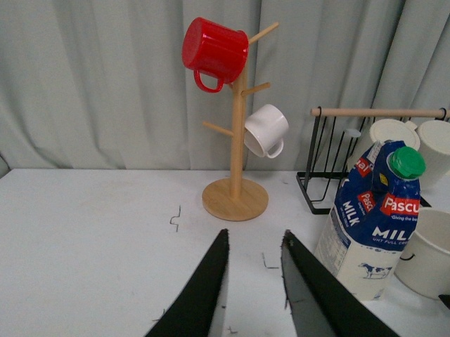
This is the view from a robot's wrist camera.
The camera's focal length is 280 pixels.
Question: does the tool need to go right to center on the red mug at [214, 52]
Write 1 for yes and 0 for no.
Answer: 0

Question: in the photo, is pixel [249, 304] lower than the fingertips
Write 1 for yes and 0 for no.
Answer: 1.

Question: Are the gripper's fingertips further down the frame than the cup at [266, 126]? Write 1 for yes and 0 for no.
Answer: 1.

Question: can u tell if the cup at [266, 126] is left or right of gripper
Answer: Right.

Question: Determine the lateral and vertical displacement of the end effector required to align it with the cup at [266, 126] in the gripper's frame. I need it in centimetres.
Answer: Right by 6 centimetres, down by 10 centimetres.

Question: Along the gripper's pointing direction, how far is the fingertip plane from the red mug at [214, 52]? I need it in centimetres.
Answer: 31 centimetres.

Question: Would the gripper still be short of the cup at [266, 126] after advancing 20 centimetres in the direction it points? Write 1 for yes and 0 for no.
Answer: 1

